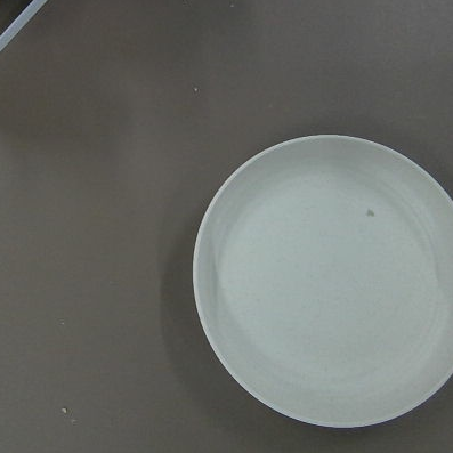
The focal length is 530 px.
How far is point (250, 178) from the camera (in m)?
0.390
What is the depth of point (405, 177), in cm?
39.0
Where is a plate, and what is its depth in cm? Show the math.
Position in the image: (336, 271)
Endpoints: (337, 136), (337, 427)
Size in pixels = 427 - 136 = 291 px
Actual size ~ 20.2 cm
Distance from the camera = focal length * actual size / size in pixels = 530 * 20.2 / 291 = 36.8 cm
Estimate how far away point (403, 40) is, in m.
0.424
